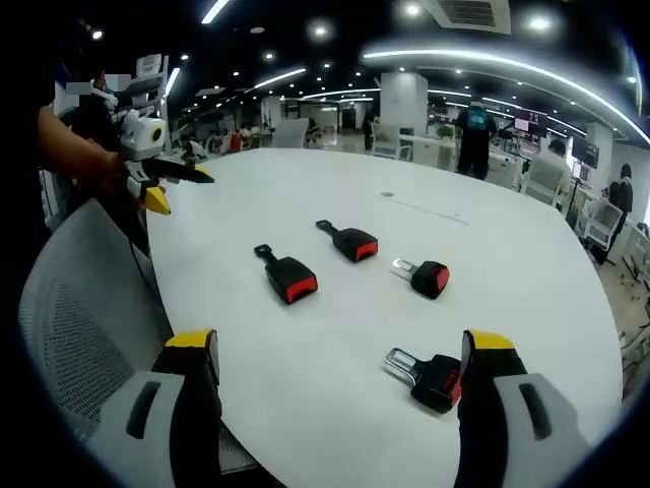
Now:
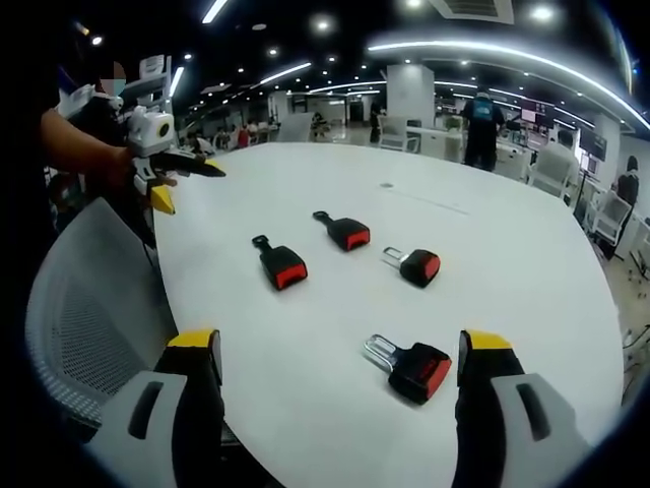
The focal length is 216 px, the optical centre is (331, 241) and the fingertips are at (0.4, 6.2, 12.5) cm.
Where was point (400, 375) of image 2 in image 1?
[424, 387]
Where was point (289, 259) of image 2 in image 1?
[299, 272]
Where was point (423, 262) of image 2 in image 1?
[433, 274]
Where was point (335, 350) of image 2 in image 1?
[354, 365]
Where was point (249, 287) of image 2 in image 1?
[254, 299]
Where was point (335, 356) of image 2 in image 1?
[354, 371]
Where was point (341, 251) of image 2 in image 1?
[349, 262]
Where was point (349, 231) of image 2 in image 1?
[358, 242]
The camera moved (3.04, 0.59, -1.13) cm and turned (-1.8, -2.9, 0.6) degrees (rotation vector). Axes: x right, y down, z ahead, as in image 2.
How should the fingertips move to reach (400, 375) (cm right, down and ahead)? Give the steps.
Same point in image 1: (424, 387)
Lens distortion: too large to triangulate
Estimated depth ≈ 15.8 cm
Right of the camera ≈ 6.1 cm
Down from the camera ≈ 11.9 cm
Offset = (right, down, depth) - fingertips = (6.1, 11.9, 15.8) - (0.4, 6.2, 12.5) = (5.7, 5.7, 3.3) cm
Between the fingers? no
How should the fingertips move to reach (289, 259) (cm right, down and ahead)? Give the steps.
Same point in image 1: (299, 272)
Lens distortion: small
Corrected for the turn = (299, 272) rotated by (1.8, 2.9, -0.6) degrees = (310, 265)
Parallax in x = 310 - 289 = 21 px
Pixels from centre = 310 - 331 = -21 px
Depth = (focal length × move right - pixels from centre × move ahead) / parallax = (216 × 3.04 - (-21) × (-1.13)) / 21 = (656.64 - 23.73) / 21 = 632.91 / 21 = 30.1 cm
Right of the camera = (x - centre x) × depth / focal length = (289 - 331) × 30.1 / 216 = -5.9 cm
Down from the camera = (y - centre y) × depth / focal length = (259 - 241) × 30.1 / 216 = 2.5 cm
Offset = (right, down, depth) - fingertips = (-5.9, 2.5, 30.1) - (0.4, 6.2, 12.5) = (-6.3, -3.7, 17.6) cm
Between the fingers? no
